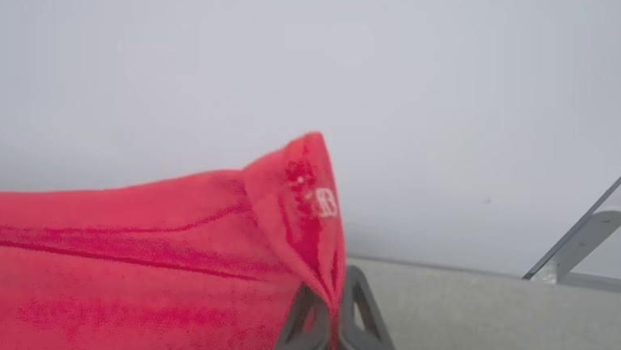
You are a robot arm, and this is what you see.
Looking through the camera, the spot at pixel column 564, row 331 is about 28.5 cm away.
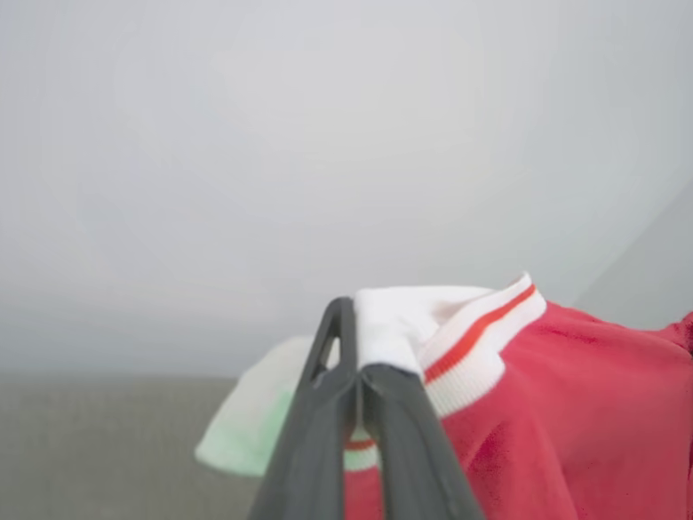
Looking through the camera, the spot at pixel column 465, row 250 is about 47.8 cm away.
